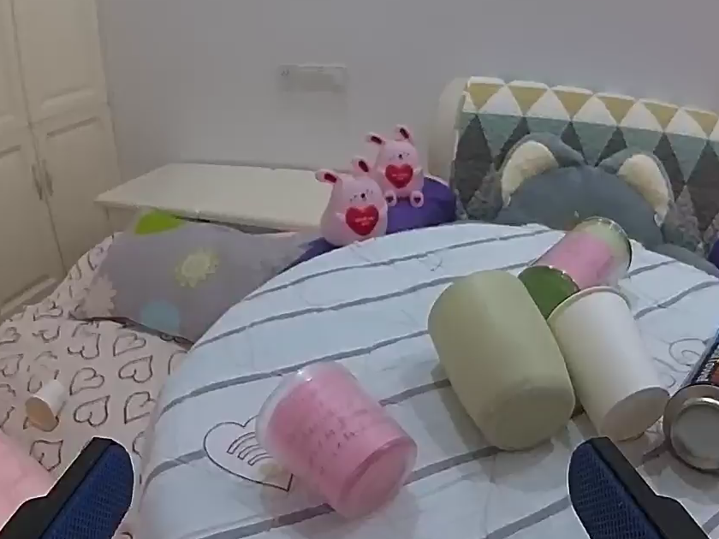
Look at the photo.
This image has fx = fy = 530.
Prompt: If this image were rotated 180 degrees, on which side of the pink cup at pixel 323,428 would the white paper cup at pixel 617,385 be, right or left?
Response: left

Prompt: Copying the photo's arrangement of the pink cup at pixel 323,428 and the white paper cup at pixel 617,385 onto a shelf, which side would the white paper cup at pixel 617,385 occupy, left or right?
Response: right

